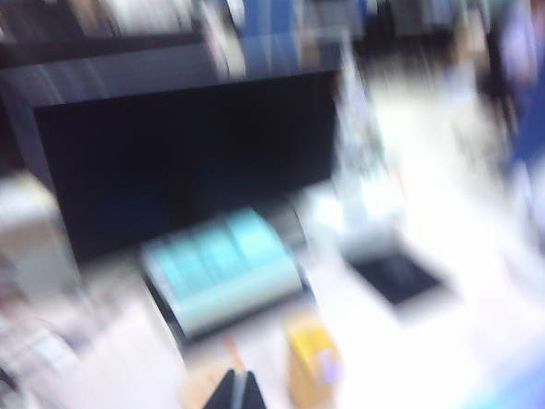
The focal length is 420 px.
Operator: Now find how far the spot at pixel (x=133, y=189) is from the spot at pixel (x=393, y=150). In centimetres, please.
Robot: approx. 126 centimetres
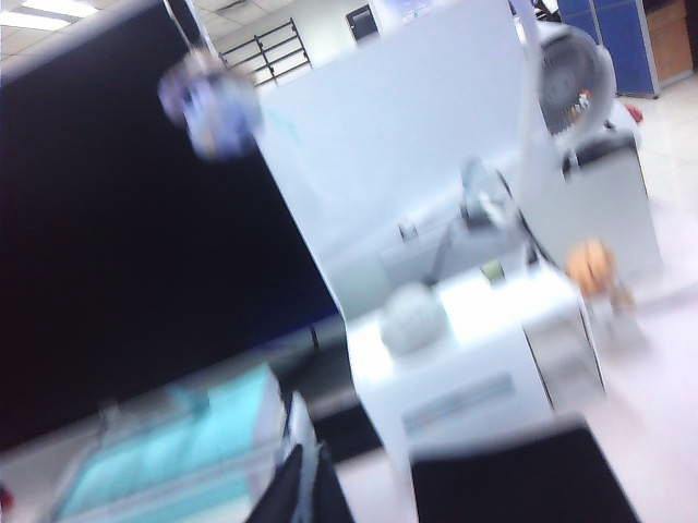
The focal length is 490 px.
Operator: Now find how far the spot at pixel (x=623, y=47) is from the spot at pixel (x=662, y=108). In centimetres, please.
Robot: approx. 63 centimetres
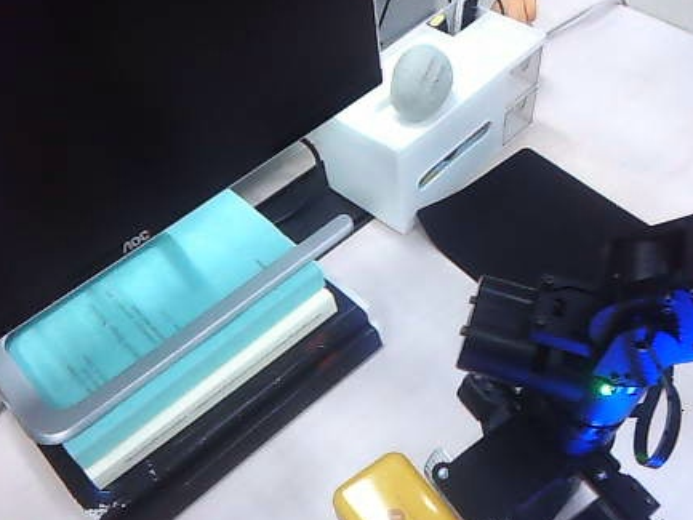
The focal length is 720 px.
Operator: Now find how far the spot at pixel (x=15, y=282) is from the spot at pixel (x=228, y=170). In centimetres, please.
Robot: approx. 18 centimetres
